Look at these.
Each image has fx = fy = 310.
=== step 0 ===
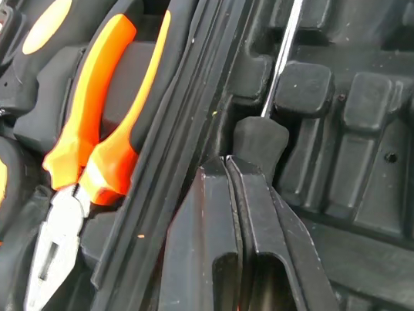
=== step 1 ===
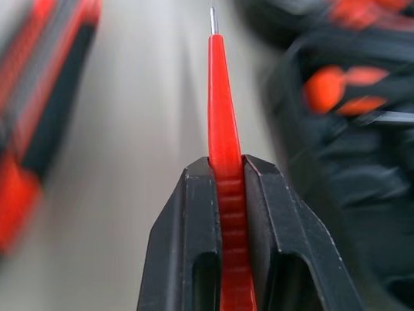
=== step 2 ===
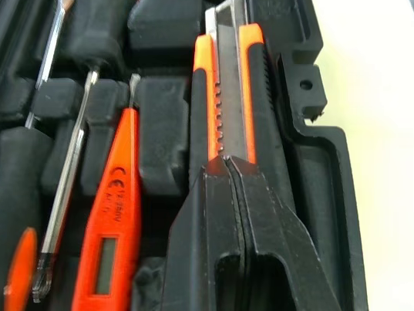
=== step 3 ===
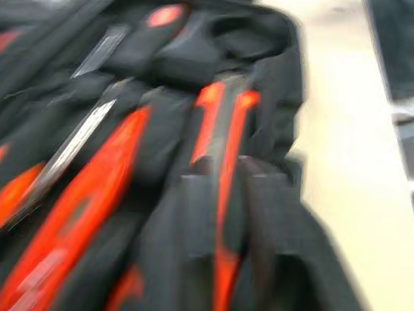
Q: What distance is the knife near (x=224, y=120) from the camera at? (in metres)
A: 0.149
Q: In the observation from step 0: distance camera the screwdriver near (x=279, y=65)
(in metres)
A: 0.111
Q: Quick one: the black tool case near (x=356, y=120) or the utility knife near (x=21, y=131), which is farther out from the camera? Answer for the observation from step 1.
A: black tool case
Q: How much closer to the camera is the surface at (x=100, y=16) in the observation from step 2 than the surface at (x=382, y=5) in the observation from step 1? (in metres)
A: 0.070
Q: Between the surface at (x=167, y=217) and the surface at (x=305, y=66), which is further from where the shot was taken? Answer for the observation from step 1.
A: surface at (x=305, y=66)
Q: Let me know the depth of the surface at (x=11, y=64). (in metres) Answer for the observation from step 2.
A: 0.135
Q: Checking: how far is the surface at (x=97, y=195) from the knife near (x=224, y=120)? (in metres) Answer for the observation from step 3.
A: 0.068
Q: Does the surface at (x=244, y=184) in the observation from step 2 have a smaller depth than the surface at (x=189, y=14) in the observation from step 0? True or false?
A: True
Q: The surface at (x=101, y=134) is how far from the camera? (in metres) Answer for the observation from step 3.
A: 0.146
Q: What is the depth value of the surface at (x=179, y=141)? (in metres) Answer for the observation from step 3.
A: 0.144
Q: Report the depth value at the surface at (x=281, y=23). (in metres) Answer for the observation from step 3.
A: 0.212
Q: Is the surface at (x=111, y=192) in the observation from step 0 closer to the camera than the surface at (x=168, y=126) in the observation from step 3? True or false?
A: True
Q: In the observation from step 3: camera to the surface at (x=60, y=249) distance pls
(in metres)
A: 0.105
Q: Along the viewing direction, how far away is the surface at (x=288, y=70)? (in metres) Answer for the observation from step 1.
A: 0.157
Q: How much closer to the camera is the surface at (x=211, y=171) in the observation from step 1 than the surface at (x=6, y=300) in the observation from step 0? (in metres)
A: 0.029
